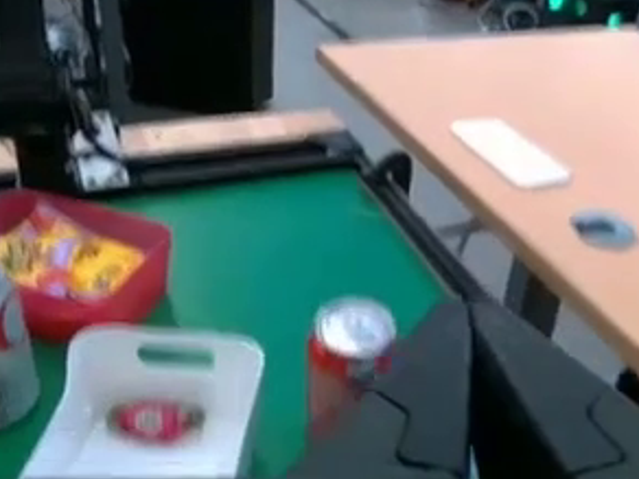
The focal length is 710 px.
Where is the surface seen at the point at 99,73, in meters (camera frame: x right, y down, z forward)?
(-0.711, -0.544, 2.391)

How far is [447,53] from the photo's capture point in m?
1.269

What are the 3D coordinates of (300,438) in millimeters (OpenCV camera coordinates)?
(-13, 153, 556)

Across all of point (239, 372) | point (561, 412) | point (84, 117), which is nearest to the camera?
point (561, 412)

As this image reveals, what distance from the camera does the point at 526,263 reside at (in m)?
0.765

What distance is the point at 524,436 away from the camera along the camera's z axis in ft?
0.235

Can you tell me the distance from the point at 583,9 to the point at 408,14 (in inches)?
42.29

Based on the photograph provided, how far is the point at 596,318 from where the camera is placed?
2.201 ft

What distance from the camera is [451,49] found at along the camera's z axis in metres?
1.296

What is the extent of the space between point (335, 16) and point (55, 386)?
359.9 cm

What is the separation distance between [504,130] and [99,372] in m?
0.678

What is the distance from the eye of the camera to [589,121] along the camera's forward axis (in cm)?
104.3

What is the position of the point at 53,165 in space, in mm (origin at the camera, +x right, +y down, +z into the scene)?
(-275, -78, 770)

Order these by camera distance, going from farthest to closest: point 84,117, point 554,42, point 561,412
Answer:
point 554,42 → point 84,117 → point 561,412

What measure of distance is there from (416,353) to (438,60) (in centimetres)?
120.9

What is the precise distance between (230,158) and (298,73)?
2.405 meters

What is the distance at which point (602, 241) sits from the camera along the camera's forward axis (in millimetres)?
764

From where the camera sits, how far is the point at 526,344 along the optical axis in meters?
0.086

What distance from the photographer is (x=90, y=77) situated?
7.851ft

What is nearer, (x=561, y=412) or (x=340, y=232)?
(x=561, y=412)

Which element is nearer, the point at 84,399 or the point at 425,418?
the point at 425,418

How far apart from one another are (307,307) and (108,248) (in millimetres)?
194
